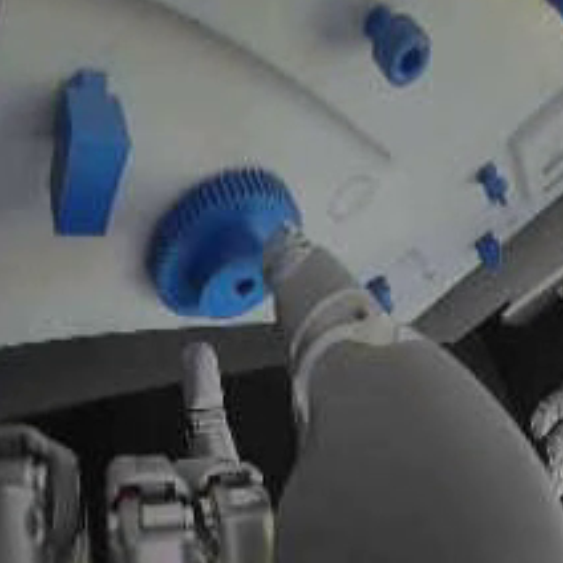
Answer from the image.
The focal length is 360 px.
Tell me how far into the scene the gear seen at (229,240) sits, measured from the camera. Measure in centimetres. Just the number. 12.5
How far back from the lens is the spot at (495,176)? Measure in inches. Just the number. 7.7
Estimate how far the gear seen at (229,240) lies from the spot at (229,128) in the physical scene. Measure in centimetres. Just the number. 3.0
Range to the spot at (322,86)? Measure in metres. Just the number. 0.113
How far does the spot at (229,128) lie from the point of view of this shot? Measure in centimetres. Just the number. 11.1
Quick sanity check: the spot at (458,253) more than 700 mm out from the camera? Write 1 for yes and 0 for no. 0
